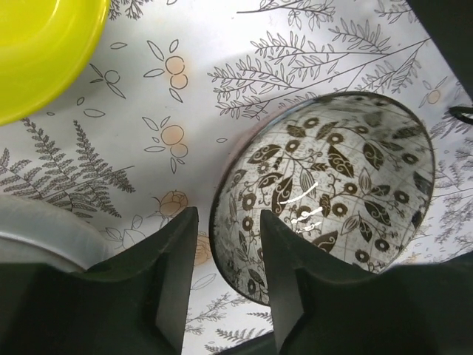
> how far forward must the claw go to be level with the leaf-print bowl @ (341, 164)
About 0.038 m.
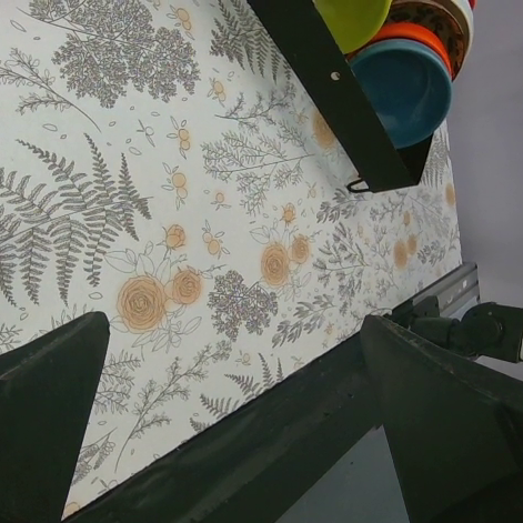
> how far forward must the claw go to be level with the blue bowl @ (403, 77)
About 0.334 m.
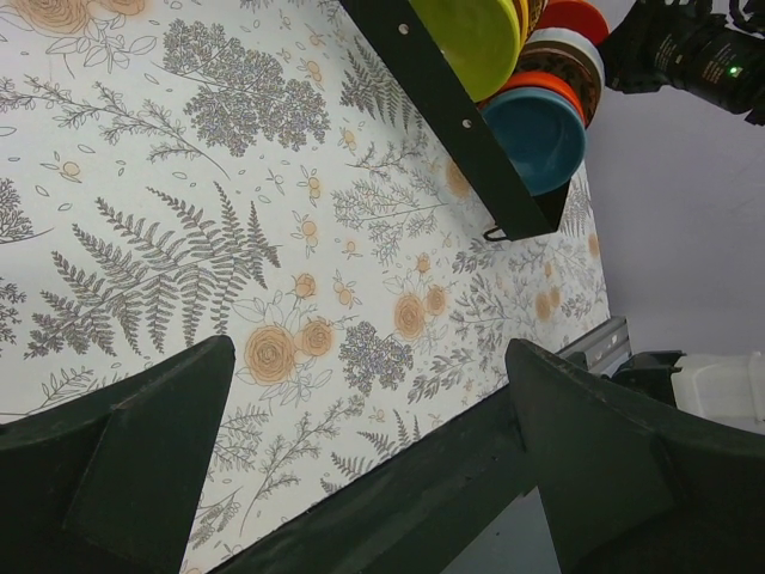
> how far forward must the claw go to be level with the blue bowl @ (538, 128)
About 0.329 m.
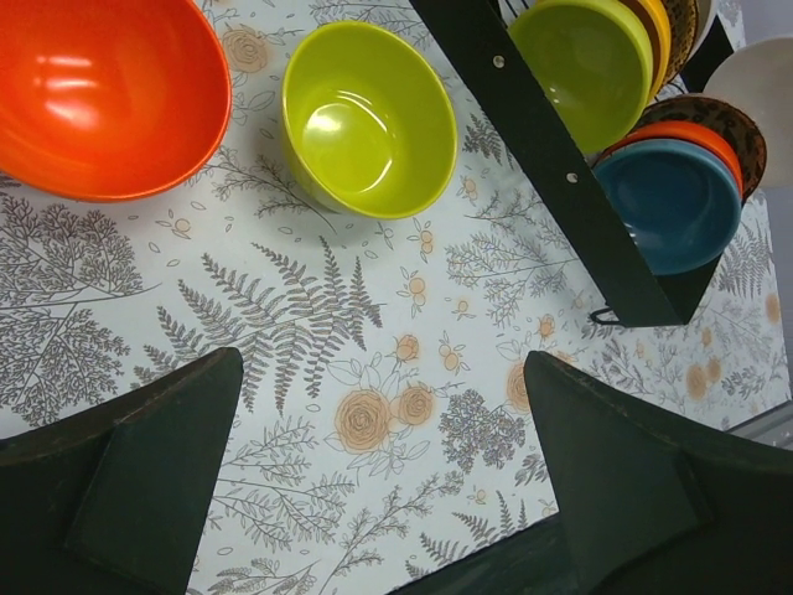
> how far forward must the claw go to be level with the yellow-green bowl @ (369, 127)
About 0.208 m.
